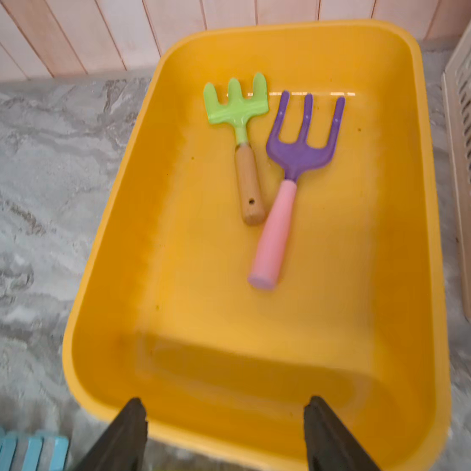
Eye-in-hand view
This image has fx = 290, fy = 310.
What's the distance between the gripper's fingertips and the pale pink handle at column 267, row 261 in cm?
Answer:
16.4 centimeters.
